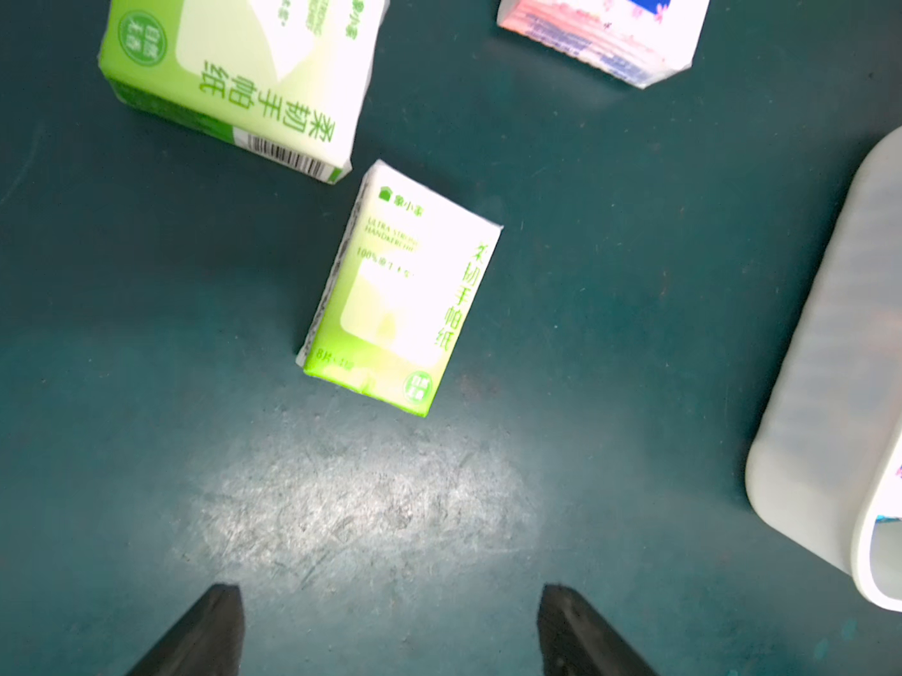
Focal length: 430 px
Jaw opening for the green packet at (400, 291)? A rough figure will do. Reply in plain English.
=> From the image, the width of the green packet at (400, 291) is estimated at 2 in.
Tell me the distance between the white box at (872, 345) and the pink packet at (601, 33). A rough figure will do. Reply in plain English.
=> The segment joining the white box at (872, 345) and the pink packet at (601, 33) has a length of 7 in.
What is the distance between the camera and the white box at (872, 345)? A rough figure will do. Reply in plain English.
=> From the look of it, the white box at (872, 345) is 8 in from the camera.
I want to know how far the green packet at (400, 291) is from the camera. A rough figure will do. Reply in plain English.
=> The depth at the green packet at (400, 291) is 6 in.
